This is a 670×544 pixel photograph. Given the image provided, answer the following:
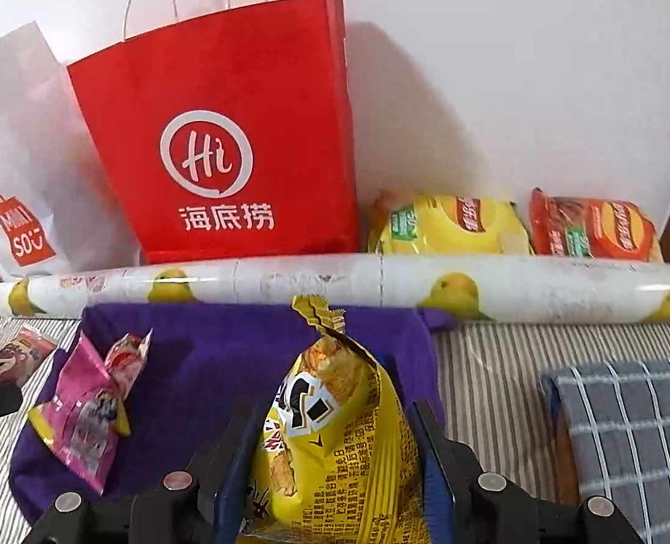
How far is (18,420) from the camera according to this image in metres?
0.27

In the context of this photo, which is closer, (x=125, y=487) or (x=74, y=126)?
(x=125, y=487)

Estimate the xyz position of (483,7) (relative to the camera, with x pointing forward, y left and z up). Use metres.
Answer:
(0.285, -0.143, 0.267)

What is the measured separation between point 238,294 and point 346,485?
25.2 cm

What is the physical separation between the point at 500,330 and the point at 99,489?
1.217 ft

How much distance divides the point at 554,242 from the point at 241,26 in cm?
35.2

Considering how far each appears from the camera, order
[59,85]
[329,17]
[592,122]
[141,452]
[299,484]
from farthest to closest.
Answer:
[592,122] > [59,85] > [141,452] > [329,17] > [299,484]

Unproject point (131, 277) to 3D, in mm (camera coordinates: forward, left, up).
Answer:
(326, 194, -1)

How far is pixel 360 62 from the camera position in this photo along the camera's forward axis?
13.46 inches

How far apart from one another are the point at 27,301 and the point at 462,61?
0.56 m

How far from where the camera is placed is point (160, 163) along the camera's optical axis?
29.7cm

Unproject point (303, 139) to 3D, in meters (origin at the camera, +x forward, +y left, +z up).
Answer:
(0.276, 0.024, 0.101)

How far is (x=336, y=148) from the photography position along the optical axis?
0.922 feet

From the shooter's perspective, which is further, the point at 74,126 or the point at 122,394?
the point at 74,126

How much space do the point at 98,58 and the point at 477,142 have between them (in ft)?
1.25

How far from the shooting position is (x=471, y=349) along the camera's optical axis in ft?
1.03

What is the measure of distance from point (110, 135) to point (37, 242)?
169mm

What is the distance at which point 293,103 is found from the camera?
0.26 metres

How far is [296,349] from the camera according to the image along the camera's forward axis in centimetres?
31.5

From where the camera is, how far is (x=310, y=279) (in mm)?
305

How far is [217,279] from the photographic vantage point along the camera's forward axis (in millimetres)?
314

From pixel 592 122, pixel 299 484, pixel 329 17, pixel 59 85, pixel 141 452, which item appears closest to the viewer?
pixel 299 484

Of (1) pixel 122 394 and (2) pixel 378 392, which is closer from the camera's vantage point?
(2) pixel 378 392
